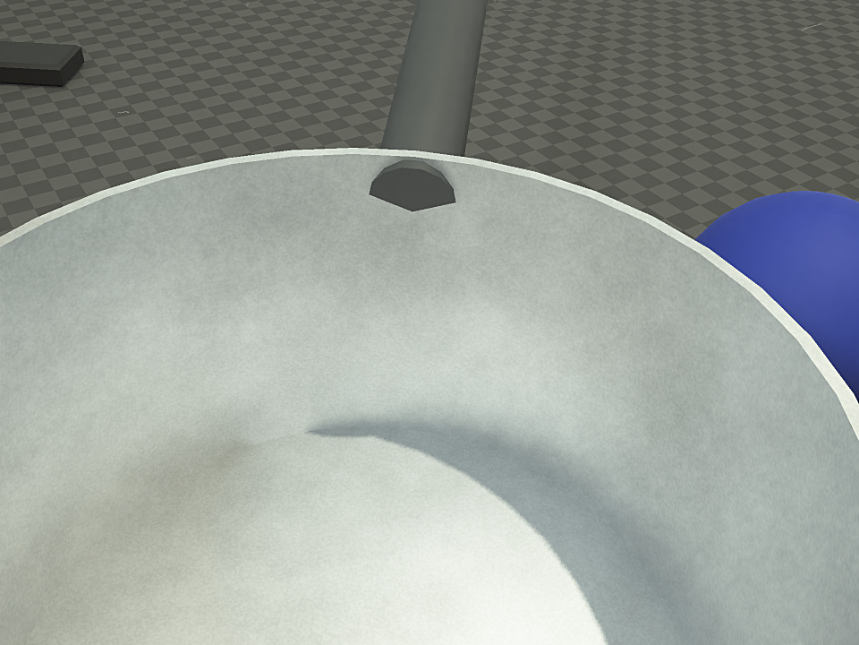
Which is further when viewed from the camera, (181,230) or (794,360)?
(181,230)

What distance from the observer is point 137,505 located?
229 millimetres

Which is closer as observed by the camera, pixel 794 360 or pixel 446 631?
pixel 794 360

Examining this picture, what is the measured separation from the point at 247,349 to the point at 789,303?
143mm

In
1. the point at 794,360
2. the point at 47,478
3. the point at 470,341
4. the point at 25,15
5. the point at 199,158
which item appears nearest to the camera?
the point at 794,360

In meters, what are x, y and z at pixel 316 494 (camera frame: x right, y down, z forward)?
(-0.032, 0.048, 0.235)

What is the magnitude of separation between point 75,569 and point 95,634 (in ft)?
0.07

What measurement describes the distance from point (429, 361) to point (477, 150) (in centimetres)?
18.7

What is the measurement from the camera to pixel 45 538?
20.0 centimetres

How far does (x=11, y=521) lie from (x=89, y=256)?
6.2 centimetres

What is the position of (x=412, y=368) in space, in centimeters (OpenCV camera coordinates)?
(-0.5, 1.3, 23.9)

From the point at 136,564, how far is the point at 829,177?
33.9 centimetres

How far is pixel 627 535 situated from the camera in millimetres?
223

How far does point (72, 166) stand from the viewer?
1.229 feet

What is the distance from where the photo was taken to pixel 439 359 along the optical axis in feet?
0.77

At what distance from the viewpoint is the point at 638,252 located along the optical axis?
185mm

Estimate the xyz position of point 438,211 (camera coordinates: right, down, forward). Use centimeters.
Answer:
(0.2, -2.7, 20.6)

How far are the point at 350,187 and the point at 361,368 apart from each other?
0.06 metres

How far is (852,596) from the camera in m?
0.13

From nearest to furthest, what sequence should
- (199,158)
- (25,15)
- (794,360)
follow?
1. (794,360)
2. (199,158)
3. (25,15)

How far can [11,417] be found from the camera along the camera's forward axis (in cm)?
18.0

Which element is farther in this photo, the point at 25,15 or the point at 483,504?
the point at 25,15

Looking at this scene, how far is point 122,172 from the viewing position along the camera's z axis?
1.220ft
